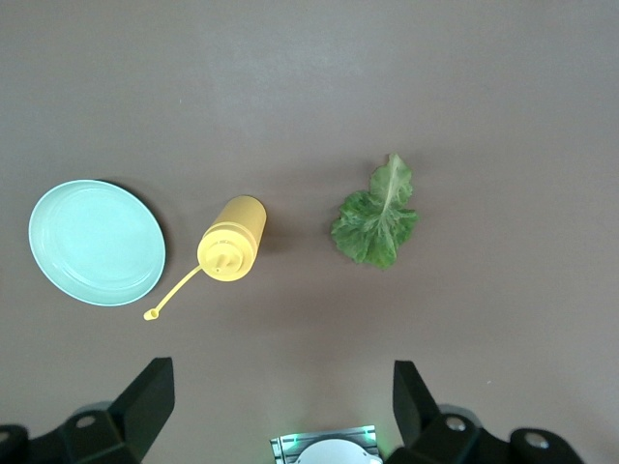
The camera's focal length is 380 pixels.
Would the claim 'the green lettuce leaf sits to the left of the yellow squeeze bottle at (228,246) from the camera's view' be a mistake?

Yes.

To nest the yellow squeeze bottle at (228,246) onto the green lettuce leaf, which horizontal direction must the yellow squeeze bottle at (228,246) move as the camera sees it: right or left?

Right.

